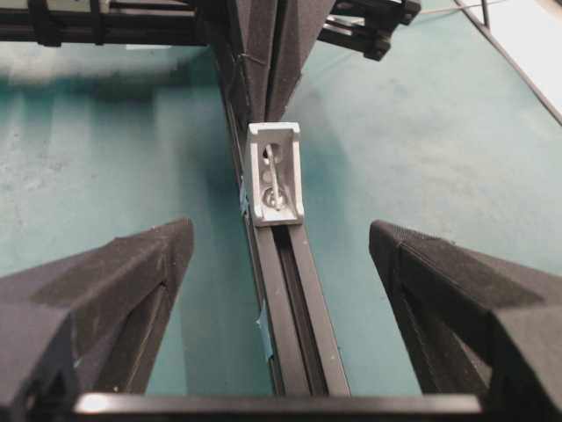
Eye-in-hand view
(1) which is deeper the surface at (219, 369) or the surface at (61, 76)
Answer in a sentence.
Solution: The surface at (61, 76) is farther.
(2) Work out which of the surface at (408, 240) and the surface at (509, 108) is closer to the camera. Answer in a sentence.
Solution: It looks like the surface at (408, 240) is nearer.
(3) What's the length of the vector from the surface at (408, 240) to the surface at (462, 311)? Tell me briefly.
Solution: Just about 37 mm.
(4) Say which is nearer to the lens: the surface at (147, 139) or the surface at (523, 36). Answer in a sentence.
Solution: The surface at (147, 139) is closer.
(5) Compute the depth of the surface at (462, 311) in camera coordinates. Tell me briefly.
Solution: 101 mm, roughly.
